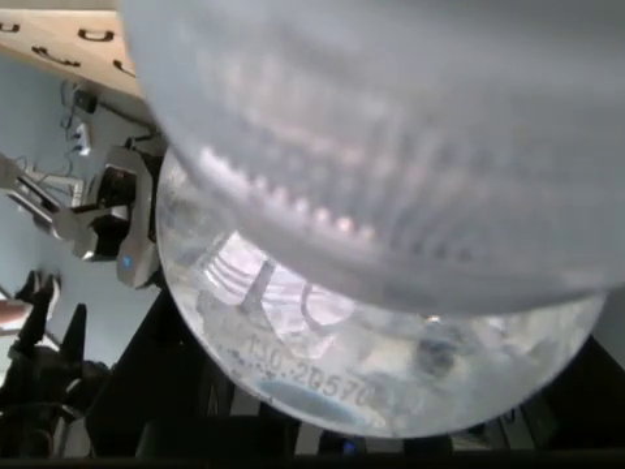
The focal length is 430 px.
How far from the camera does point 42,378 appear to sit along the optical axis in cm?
47.7

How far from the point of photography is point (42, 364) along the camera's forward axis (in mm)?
483

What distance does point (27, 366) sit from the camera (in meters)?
0.475

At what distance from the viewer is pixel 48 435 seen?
1.563 ft

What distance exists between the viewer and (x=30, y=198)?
1486 mm

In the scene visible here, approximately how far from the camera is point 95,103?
2264mm

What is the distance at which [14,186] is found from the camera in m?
1.412
